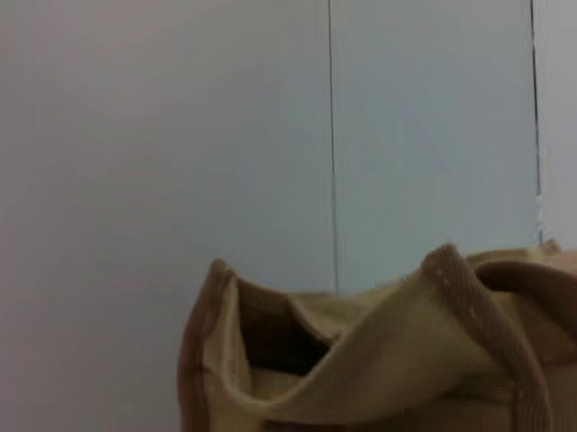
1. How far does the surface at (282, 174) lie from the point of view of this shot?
501 mm
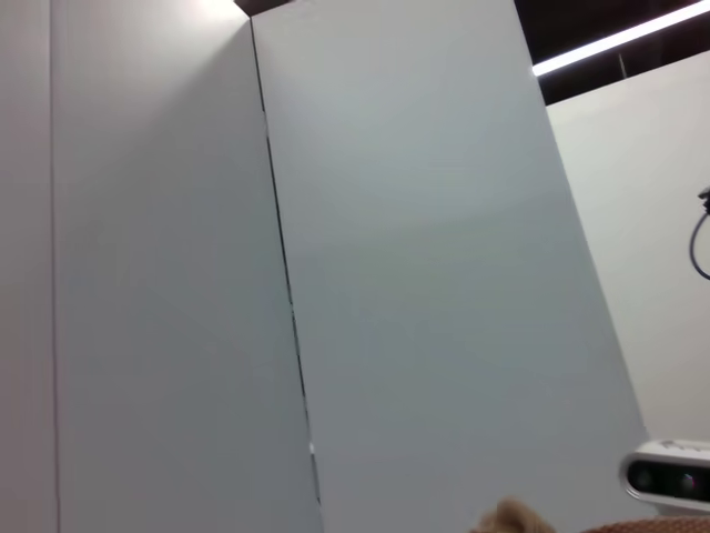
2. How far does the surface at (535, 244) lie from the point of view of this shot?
908 mm
